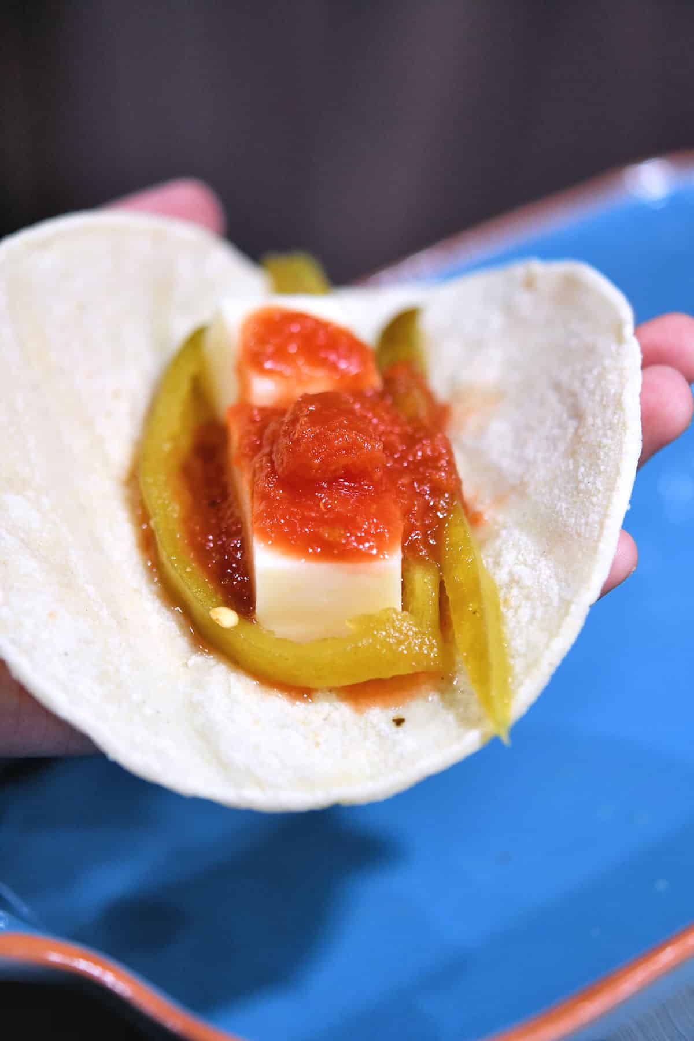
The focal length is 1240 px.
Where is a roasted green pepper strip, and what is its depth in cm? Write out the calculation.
Position in the image: (248, 637)
Edges: (144, 428), (376, 678)
Apparent span = √((376 − 144)² + (678 − 428)²) = 341 px
True span ≈ 7.0 cm
Distance from the camera = focal length × true span / apparent span = 1240 × 7.0 / 341 = 25.5 cm
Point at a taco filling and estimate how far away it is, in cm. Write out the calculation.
Position in the image: (317, 505)
Edges: (205, 330), (502, 733)
Apparent span = √((502 − 205)² + (733 − 330)²) = 501 px
True span ≈ 10.5 cm
Distance from the camera = focal length × true span / apparent span = 1240 × 10.5 / 501 = 26.0 cm
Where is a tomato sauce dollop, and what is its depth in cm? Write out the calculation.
Position in the image: (318, 460)
Edges: (187, 533), (433, 395)
Apparent span = √((433 − 187)² + (533 − 395)²) = 282 px
True span ≈ 6.1 cm
Distance from the camera = focal length × true span / apparent span = 1240 × 6.1 / 282 = 26.8 cm
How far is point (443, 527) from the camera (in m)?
0.265
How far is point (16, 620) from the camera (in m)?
0.234
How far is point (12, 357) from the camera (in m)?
0.278
